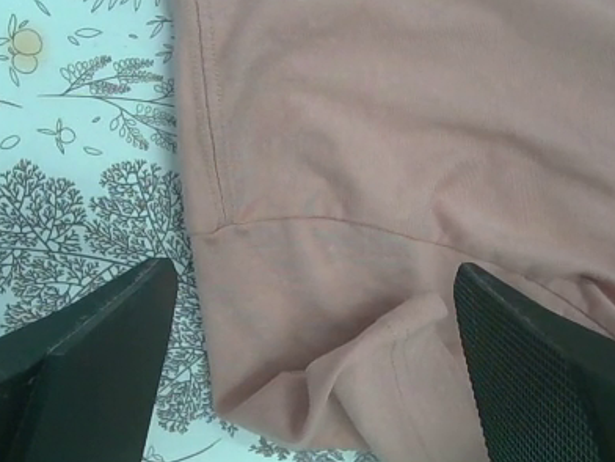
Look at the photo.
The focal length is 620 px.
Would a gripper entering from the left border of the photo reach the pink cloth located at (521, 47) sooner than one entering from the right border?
No
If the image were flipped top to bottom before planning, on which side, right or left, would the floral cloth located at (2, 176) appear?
Left
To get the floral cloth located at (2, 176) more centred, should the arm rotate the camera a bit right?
No
